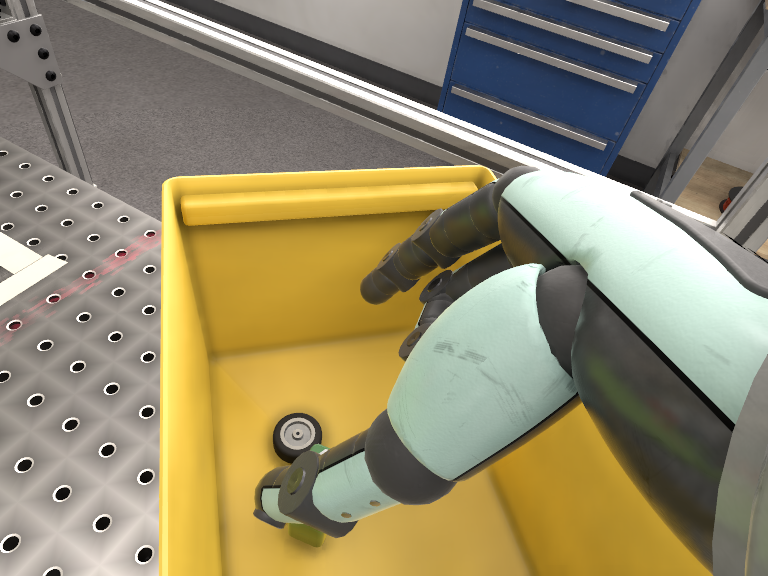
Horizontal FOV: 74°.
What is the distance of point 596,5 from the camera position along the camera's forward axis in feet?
4.962

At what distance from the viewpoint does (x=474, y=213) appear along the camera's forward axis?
0.422ft

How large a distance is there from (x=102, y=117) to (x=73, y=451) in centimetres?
215.8

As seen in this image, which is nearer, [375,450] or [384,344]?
[375,450]

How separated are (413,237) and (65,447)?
21.4 centimetres

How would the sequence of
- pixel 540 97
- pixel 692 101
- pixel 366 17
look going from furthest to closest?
pixel 366 17, pixel 692 101, pixel 540 97

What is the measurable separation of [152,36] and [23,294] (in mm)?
383

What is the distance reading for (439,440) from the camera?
8.3 cm

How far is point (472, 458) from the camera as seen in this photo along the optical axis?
84mm

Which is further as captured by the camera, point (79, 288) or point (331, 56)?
point (331, 56)

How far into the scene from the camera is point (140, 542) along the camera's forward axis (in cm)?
22.9

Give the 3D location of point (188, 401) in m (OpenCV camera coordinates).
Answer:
(-0.069, 0.040, 0.181)

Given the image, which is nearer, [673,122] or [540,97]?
[540,97]

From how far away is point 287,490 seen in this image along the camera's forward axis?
0.110m

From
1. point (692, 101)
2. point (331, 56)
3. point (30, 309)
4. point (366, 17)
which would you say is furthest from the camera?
point (331, 56)

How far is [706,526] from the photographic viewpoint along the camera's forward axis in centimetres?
5.5

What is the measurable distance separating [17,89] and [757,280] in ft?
8.723

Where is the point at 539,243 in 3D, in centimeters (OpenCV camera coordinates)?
(2.7, -0.8, 8.9)

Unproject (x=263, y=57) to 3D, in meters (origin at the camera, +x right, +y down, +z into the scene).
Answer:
(-0.121, -0.231, 0.512)

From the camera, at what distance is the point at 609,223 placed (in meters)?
0.079

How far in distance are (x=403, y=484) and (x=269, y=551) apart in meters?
0.174

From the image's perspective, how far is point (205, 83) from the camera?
2331mm

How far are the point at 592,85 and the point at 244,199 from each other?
1753mm
